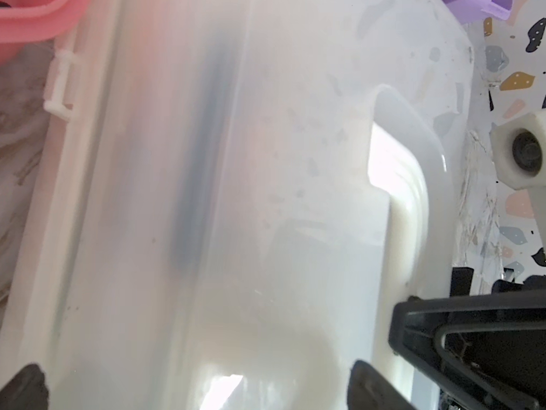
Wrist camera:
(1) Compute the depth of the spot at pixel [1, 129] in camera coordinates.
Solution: Maybe 13.7 centimetres.
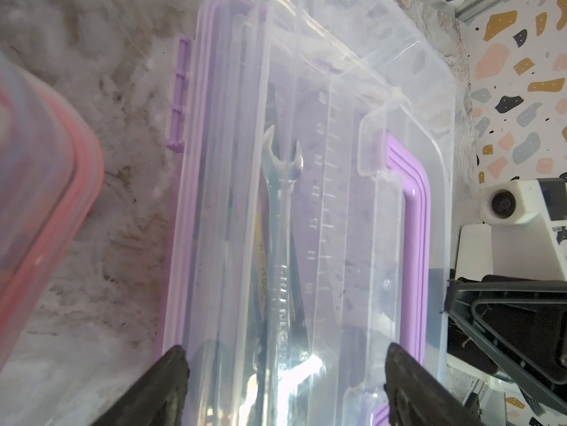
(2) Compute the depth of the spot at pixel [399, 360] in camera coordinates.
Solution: Maybe 8.0 centimetres.
